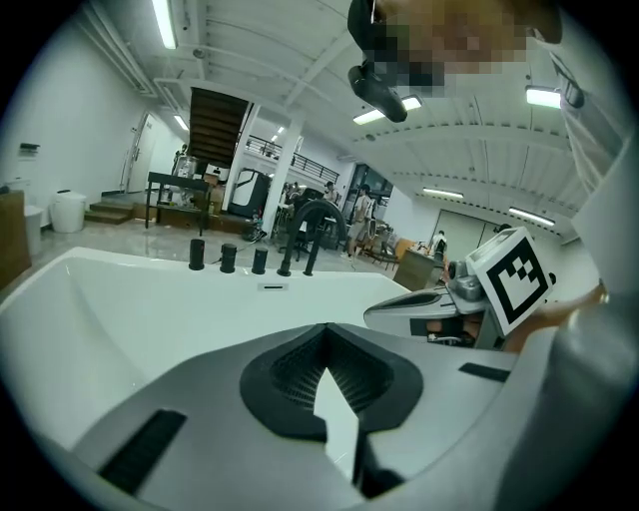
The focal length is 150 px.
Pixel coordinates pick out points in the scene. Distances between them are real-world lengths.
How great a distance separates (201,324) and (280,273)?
0.327m

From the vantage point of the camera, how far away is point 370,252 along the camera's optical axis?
4575 mm

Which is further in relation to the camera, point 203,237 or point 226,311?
point 203,237

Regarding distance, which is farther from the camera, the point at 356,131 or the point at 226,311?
the point at 356,131

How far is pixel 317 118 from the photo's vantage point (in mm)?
2529

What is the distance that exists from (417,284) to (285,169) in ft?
9.669

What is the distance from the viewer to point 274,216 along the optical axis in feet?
9.323

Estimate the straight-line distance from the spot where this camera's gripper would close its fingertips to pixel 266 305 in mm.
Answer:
471

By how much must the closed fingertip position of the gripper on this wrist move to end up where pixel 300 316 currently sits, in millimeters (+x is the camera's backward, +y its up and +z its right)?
(-500, -219, -97)

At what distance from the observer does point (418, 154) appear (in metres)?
2.584

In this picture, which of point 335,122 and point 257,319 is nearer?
point 257,319

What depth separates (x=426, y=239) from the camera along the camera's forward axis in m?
4.334

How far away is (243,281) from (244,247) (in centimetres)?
193.7

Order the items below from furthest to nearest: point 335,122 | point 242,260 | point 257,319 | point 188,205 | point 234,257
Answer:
1. point 335,122
2. point 188,205
3. point 242,260
4. point 257,319
5. point 234,257

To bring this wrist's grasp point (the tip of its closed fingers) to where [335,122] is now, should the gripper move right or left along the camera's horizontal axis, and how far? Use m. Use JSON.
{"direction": "right", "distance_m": 0.305}

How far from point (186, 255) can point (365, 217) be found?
9.851 feet

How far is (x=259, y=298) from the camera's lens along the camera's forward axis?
0.488 meters

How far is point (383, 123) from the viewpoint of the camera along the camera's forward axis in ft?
6.903

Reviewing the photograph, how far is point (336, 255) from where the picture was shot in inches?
135.30

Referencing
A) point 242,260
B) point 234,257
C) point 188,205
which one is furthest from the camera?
point 188,205

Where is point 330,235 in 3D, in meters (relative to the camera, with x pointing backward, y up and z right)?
(-3.728, 0.451, 0.252)

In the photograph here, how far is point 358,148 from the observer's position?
3.269 metres

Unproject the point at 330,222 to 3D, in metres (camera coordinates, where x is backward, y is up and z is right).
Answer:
(-3.570, 0.747, 0.243)

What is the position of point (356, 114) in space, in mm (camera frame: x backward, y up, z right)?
(-2111, 2509, 650)

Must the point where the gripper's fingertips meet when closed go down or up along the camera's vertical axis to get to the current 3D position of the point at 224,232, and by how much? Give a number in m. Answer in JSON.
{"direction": "up", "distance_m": 0.439}

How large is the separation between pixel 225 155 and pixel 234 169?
1.359m

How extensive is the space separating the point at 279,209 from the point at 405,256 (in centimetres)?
241.7
